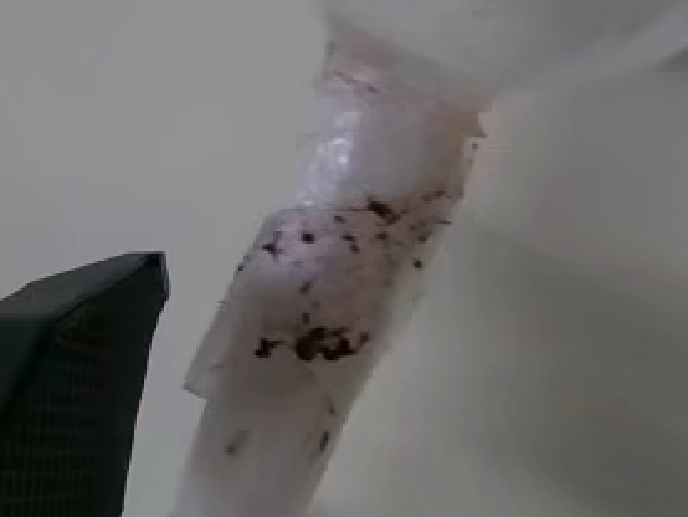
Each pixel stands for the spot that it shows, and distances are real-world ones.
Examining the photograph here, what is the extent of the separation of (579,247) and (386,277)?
0.095 ft

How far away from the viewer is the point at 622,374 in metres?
0.116

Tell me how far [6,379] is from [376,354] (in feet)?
0.140

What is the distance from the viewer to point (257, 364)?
10.1 centimetres

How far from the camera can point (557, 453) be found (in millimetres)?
121

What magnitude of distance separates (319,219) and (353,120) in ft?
0.035

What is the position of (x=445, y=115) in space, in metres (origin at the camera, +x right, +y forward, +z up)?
(0.011, 0.099, 0.015)

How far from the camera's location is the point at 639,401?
0.115m

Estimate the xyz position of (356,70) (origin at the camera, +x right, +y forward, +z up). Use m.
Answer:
(0.001, 0.100, 0.019)

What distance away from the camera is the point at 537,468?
4.84 inches

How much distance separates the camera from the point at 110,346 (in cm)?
9.0

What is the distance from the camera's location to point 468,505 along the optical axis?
0.422 ft

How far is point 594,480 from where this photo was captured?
0.119m

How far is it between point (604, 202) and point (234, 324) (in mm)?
45
